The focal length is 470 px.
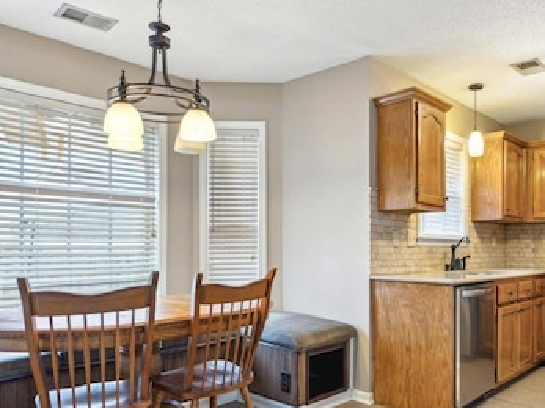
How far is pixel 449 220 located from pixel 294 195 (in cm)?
157

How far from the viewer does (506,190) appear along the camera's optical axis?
4.41m

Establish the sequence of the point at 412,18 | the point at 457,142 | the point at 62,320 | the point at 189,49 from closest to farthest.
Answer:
the point at 62,320 < the point at 412,18 < the point at 189,49 < the point at 457,142

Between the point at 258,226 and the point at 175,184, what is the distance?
2.45 feet

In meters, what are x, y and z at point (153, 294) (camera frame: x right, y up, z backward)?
(-0.50, -0.39, -2.06)

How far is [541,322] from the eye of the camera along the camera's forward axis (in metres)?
4.03

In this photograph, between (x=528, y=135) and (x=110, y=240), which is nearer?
(x=110, y=240)

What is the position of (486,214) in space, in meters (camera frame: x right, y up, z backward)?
(2.13, -0.10, -4.44)

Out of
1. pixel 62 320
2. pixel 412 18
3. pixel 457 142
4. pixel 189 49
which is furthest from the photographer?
pixel 457 142

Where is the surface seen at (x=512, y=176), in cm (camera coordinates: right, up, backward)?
(243, 28, -452)

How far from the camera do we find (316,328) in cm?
322

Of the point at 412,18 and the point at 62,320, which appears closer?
the point at 62,320

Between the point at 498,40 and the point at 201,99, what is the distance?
2.06 meters

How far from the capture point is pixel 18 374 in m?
2.59

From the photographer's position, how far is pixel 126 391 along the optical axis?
2.19 m

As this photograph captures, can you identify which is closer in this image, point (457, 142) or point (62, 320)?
point (62, 320)

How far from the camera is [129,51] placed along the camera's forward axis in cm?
363

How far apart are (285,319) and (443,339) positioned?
119 centimetres

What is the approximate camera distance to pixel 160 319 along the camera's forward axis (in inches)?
90.7

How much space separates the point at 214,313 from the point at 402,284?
4.76 feet

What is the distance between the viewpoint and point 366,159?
346 cm

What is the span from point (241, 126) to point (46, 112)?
1398 mm

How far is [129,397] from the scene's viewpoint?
2.11 m
